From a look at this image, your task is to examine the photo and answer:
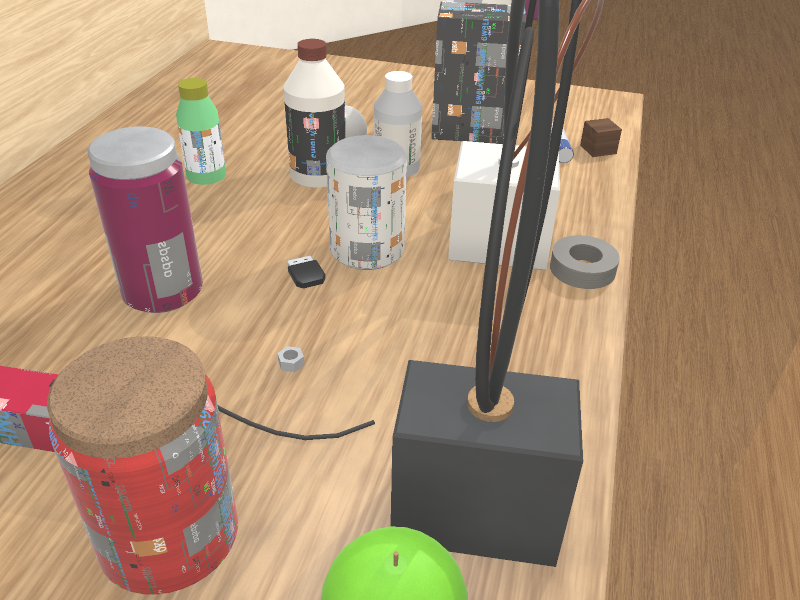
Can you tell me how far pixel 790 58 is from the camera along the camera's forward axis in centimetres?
340.6

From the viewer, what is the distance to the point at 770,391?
173.7 cm

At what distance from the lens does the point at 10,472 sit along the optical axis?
0.538m

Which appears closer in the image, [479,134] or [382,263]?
[382,263]

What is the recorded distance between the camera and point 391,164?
67.7cm

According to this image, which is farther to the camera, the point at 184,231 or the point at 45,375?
the point at 184,231

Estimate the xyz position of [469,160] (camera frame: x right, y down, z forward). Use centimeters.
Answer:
(6.6, -13.3, 72.4)

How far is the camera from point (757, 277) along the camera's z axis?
6.842 feet

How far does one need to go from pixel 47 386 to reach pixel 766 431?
121.5cm

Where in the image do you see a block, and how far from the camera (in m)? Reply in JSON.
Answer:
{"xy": [600, 137], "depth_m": 0.917}

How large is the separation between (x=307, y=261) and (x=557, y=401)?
1.136 ft

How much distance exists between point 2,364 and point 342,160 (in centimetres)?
33.2

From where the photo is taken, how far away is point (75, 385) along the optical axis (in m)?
0.411

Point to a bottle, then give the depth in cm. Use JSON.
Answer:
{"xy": [313, 113], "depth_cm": 80.5}

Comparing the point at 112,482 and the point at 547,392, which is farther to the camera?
the point at 547,392

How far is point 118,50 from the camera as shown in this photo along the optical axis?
3.316 ft

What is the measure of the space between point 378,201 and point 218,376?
0.689 feet

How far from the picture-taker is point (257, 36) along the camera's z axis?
3.241m

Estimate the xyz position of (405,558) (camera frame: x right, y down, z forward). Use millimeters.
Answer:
(3, 137, 405)
